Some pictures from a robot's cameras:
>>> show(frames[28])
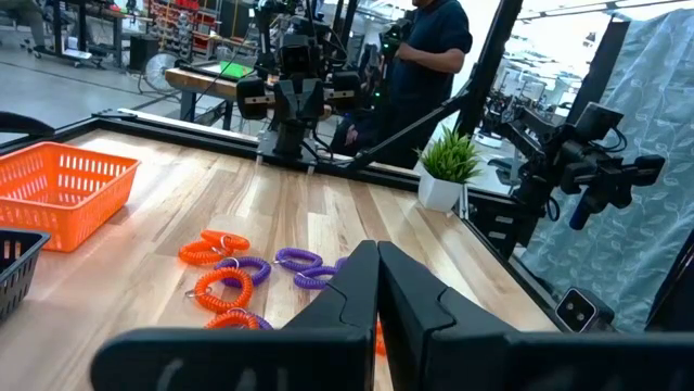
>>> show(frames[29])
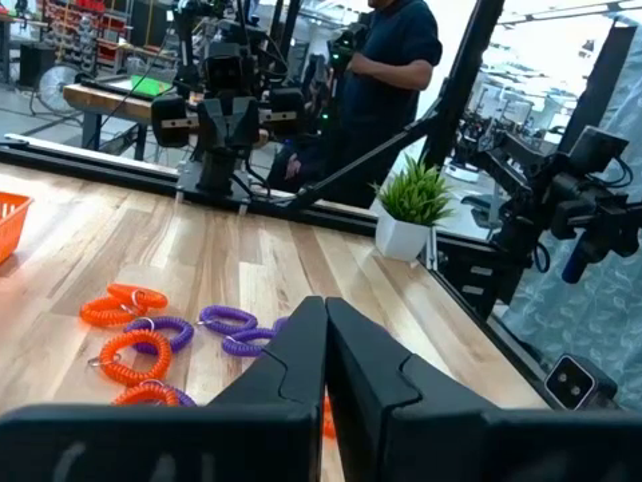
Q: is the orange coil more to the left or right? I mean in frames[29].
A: Left
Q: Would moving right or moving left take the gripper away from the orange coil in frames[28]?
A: Right
